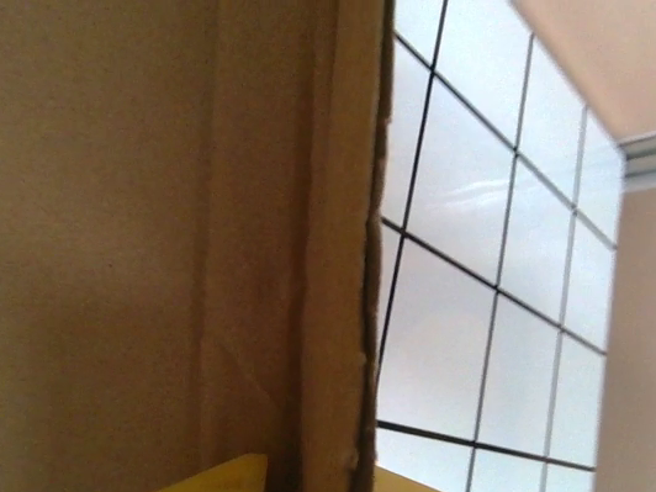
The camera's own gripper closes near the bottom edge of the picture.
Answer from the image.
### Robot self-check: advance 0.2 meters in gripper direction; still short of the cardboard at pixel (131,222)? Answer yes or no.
no

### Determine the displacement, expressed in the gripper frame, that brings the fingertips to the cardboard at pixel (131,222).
5.3 centimeters left, 2.3 centimeters up, 9.1 centimeters forward

